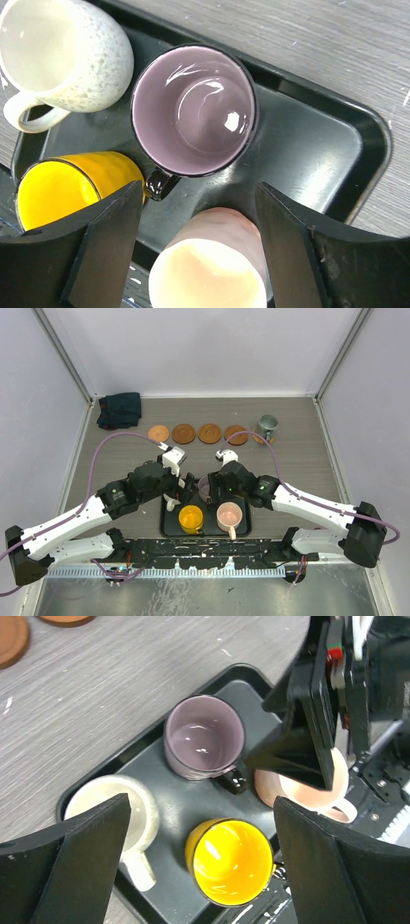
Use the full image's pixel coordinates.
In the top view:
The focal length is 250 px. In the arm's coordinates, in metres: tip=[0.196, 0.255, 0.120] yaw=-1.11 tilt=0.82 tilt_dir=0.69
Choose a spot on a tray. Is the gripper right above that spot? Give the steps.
Tray: pixel (333, 147)
Where the gripper would land: (205, 181)
Error right in the picture: about 0.101 m
Error up in the picture: about 0.019 m
Picture right, in the arm's axes = (cos(yaw), sin(yaw)) = (cos(-1.11), sin(-1.11)) = (0.445, -0.896)
Picture up, in the arm's axes = (-sin(yaw), cos(yaw)) = (0.896, 0.445)
Move = error right * picture right + error up * picture up = 0.101 * (0.445, -0.896) + 0.019 * (0.896, 0.445) = (0.062, -0.082) m
Target = tip + move = (0.196, 0.255) + (0.062, -0.082) = (0.258, 0.173) m
Distance to move = sqrt(0.062^2 + (-0.082)^2) = 0.103 m
Lined up (within 0.02 m)? 0.103 >= 0.02, so no
